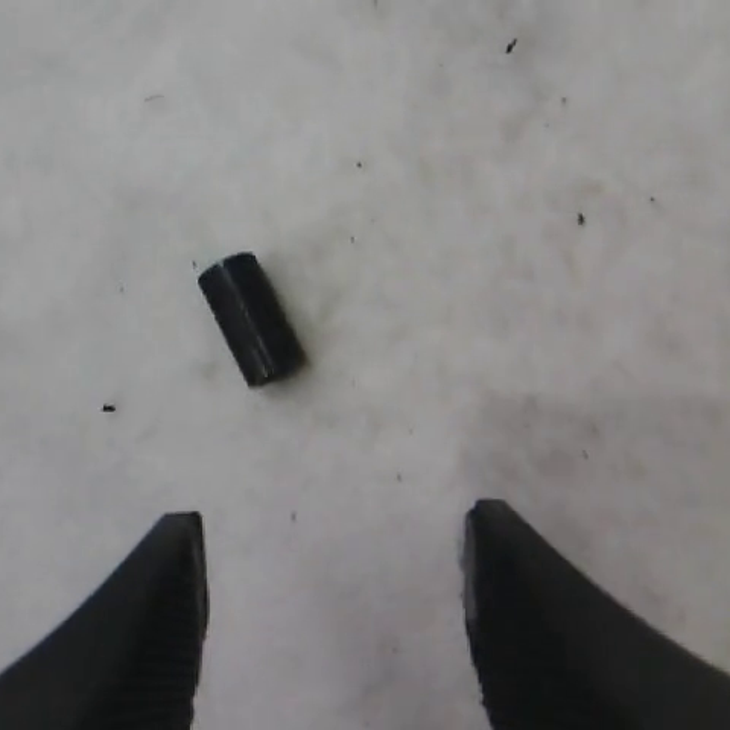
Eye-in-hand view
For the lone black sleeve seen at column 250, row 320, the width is 2 cm.
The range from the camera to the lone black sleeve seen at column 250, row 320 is 22 cm.
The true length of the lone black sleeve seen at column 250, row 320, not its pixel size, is 4 cm.
